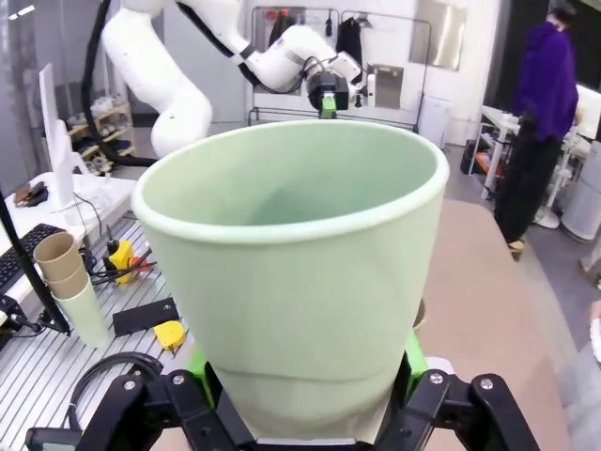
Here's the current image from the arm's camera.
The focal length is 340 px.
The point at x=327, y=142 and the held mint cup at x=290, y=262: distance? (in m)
0.07m

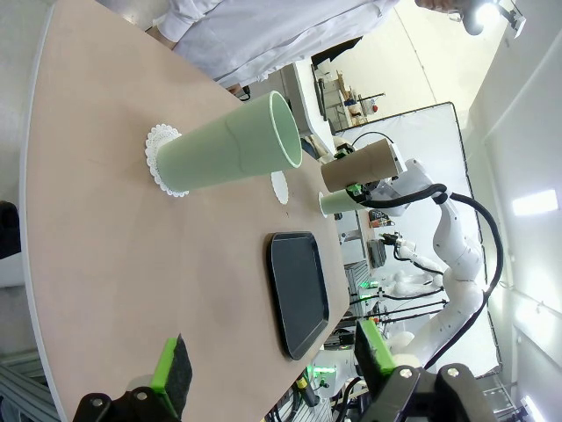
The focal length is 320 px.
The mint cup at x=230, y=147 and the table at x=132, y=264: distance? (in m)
0.16m

